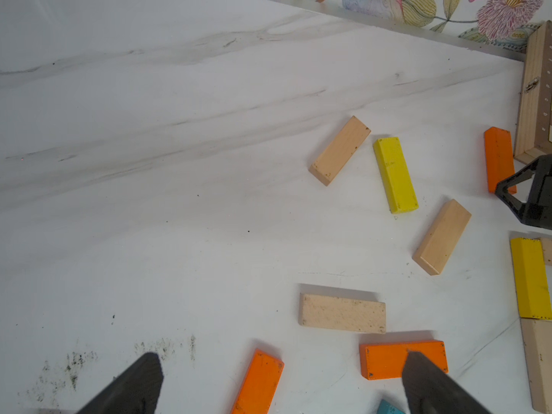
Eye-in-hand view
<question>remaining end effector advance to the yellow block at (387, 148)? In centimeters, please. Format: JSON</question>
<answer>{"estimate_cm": 25.6}</answer>
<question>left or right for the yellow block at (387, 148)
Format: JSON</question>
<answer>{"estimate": "right"}</answer>
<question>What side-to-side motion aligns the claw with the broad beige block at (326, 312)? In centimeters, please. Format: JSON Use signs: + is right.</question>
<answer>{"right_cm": 4.2}</answer>
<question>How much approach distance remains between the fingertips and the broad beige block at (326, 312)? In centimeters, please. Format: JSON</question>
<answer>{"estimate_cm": 12.7}</answer>
